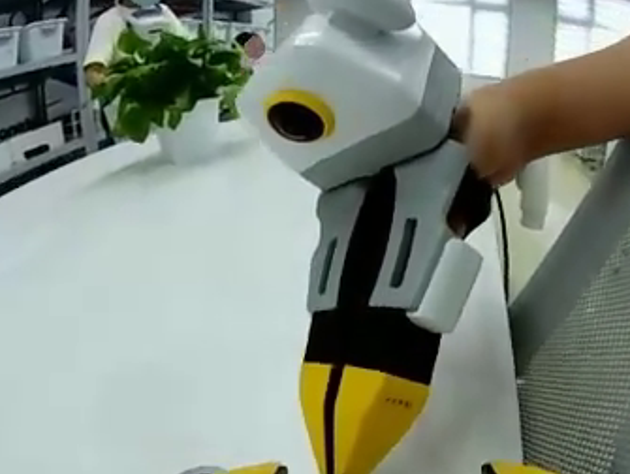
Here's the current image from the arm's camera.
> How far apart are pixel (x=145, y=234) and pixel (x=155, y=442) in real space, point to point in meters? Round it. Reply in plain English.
About 0.33 m.
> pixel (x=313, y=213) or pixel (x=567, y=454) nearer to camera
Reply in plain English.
Going with pixel (x=567, y=454).
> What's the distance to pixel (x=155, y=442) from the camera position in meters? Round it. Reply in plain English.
That's 0.19 m.
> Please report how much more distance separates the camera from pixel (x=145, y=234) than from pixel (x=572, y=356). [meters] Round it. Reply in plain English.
About 0.27 m further away.
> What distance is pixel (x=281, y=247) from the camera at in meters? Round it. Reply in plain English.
Roughly 0.40 m from the viewpoint.
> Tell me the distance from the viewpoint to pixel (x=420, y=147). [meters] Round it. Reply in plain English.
Around 0.15 m.
